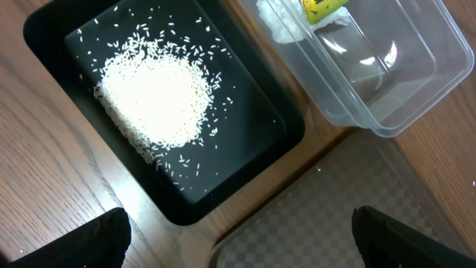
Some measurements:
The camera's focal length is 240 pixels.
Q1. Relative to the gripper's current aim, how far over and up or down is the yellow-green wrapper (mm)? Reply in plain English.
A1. 85 mm to the right and 78 mm up to line up with the yellow-green wrapper.

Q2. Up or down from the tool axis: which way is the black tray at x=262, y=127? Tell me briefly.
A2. You'd move down.

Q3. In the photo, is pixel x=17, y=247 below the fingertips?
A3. Yes.

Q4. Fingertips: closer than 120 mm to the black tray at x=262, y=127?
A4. no

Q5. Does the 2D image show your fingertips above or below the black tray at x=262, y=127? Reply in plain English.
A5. In the 2D image, the fingertips are below the black tray at x=262, y=127.

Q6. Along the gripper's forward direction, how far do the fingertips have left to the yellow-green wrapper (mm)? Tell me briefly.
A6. Still 238 mm.

